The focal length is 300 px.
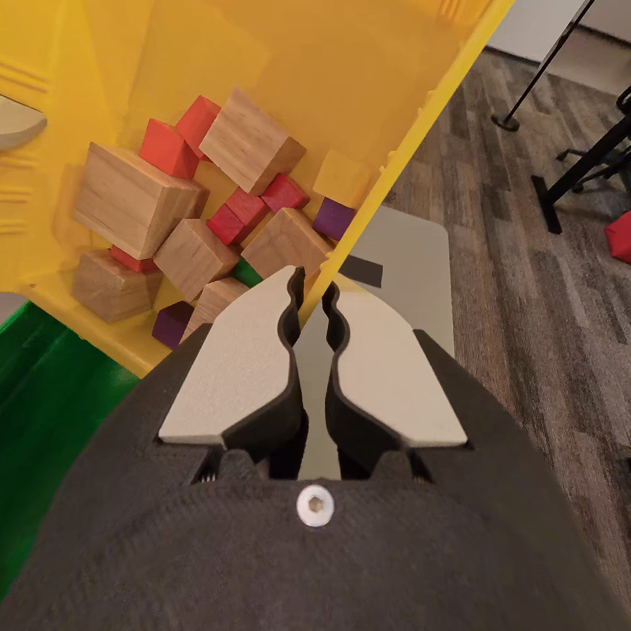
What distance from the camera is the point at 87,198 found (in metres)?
0.180

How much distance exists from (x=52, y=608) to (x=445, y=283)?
53.0 centimetres

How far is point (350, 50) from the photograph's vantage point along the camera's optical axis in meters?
0.151

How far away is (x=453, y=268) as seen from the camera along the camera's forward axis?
1512mm

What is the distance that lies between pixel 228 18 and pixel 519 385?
1.478m

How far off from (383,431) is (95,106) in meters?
0.250

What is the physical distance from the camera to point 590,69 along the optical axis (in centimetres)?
370.5

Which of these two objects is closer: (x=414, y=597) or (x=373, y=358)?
(x=414, y=597)

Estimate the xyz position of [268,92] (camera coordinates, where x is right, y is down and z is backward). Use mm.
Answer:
(-27, -129, -168)

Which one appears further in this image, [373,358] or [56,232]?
[56,232]

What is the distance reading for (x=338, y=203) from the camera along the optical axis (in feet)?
0.548

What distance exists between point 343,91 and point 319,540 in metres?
0.191

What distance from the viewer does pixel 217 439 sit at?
0.211ft

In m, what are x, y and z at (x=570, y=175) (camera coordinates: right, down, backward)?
(1.536, -0.847, -1.787)

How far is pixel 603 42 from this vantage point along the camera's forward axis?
14.744 ft

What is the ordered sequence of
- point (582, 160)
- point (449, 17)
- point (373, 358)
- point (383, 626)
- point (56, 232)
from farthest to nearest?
point (582, 160) → point (56, 232) → point (449, 17) → point (373, 358) → point (383, 626)

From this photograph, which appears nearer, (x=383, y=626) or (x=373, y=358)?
(x=383, y=626)

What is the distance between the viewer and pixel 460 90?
263.6 cm

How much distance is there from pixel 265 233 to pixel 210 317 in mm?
60

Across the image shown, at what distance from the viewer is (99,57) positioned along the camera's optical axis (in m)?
0.171

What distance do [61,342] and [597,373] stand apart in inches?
73.29

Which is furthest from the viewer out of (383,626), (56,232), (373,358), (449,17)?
(56,232)

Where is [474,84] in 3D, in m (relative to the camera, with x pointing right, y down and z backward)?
(1.527, -2.217, -2.782)
